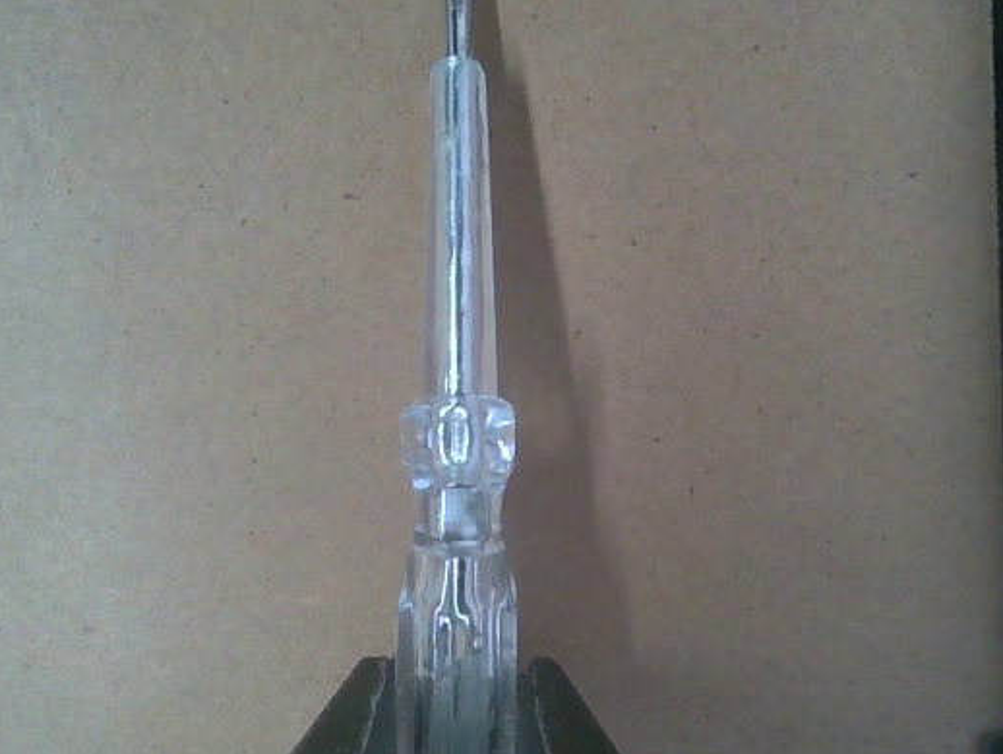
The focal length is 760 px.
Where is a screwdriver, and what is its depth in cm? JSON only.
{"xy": [455, 454], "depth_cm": 8.9}
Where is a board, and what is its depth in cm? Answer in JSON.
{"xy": [132, 355], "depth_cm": 11.5}
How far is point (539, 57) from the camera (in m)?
0.10
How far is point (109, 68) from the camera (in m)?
0.11
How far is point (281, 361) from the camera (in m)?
0.11
